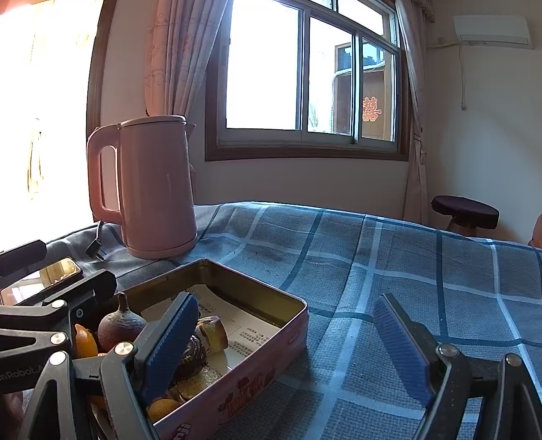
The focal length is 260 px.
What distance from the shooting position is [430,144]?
209.9 cm

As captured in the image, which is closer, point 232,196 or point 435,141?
point 232,196

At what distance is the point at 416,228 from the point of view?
0.37 m

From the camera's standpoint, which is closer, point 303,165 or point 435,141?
point 303,165

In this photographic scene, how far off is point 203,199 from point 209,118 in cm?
37.8

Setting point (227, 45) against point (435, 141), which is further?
point (435, 141)

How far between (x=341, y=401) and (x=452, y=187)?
2.50m

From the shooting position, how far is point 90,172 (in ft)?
1.13

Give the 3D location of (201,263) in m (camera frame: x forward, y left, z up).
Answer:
(0.292, 0.081, -0.051)

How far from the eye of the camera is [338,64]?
5.057 ft

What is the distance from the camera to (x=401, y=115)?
193.9 cm

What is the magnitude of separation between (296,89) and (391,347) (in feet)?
5.16

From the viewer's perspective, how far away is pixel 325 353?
20.8 cm

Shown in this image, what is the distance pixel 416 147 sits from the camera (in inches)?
78.83

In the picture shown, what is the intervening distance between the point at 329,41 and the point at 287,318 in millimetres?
1835

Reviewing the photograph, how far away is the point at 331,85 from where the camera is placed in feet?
5.11

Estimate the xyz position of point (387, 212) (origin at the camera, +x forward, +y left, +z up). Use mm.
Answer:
(2077, -1005, 66)

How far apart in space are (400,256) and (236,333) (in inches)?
9.90

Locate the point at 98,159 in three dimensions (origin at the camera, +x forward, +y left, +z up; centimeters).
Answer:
(34.7, 28.6, 10.0)

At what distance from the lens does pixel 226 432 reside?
131 mm

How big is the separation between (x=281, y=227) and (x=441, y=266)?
26.4 cm

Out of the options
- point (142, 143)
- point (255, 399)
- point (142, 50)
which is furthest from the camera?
point (142, 50)

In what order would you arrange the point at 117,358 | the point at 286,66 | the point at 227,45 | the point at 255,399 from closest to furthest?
1. the point at 117,358
2. the point at 255,399
3. the point at 227,45
4. the point at 286,66
